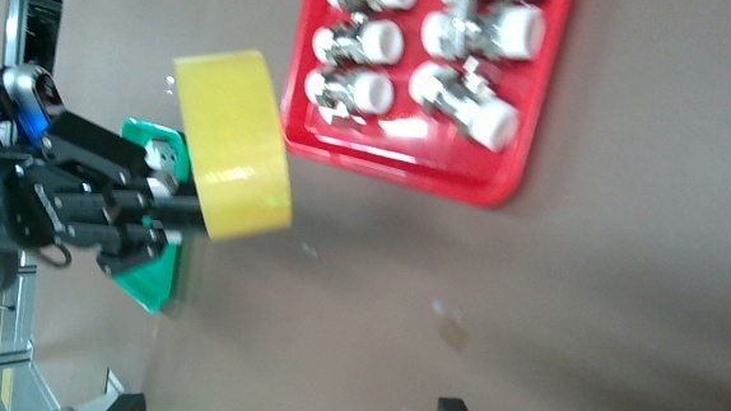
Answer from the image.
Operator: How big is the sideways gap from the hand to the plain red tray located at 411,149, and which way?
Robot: Right: 4.0 in.
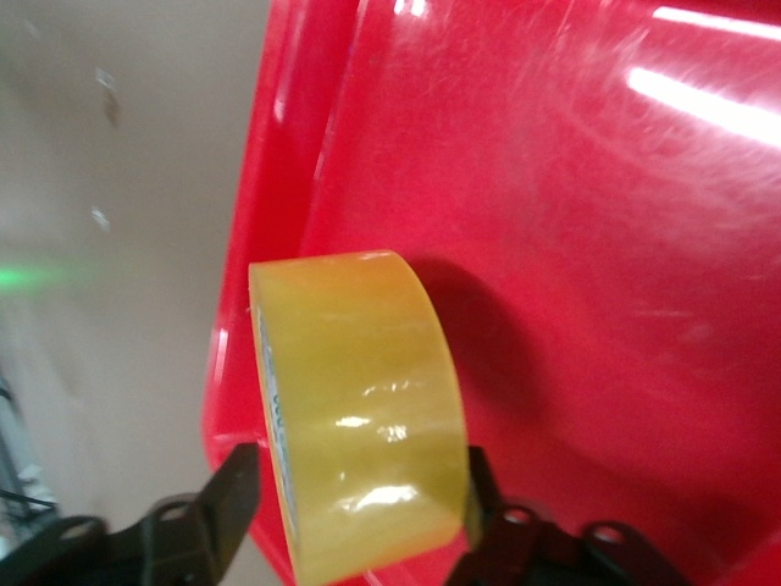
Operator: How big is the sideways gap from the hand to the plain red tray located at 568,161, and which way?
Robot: Right: 2.7 in.
